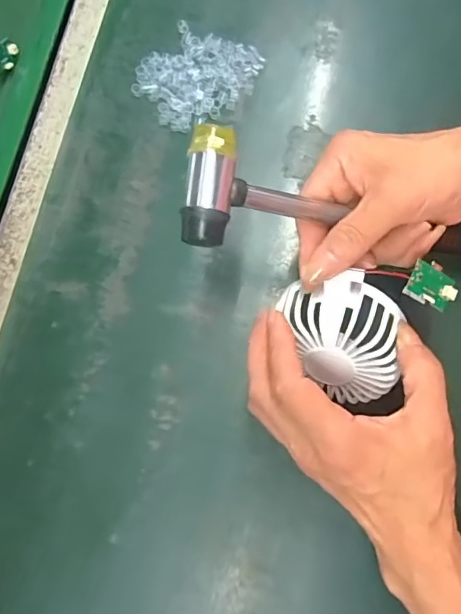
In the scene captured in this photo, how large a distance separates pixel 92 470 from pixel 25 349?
3.88 inches

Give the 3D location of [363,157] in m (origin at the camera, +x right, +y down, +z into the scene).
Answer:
(0.075, -0.086, 0.257)

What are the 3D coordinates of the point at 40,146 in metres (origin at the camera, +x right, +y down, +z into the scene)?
(-0.150, -0.137, 0.403)

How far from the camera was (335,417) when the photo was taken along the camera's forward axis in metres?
0.266

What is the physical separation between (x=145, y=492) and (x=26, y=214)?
0.739 ft

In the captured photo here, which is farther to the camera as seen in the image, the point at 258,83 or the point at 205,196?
the point at 258,83

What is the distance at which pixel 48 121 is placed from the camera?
40.6cm

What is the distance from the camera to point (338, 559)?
343mm

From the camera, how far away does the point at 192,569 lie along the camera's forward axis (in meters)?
0.352

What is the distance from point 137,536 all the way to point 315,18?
423mm

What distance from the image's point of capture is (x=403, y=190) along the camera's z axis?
247 millimetres

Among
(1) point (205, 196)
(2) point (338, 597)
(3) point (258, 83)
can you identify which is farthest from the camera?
(3) point (258, 83)

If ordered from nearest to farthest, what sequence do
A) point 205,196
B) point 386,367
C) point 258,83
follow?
point 205,196 → point 386,367 → point 258,83

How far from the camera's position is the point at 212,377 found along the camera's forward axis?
1.190 ft

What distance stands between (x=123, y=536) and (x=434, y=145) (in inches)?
12.43

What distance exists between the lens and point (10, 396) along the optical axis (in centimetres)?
37.6

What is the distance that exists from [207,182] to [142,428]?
19.6 centimetres

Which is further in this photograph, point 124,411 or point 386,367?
point 124,411

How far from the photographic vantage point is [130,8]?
40.3cm

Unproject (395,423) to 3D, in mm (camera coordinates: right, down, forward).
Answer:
(92, 58, 267)

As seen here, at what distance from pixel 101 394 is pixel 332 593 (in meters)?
0.202

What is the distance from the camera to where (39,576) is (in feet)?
1.179
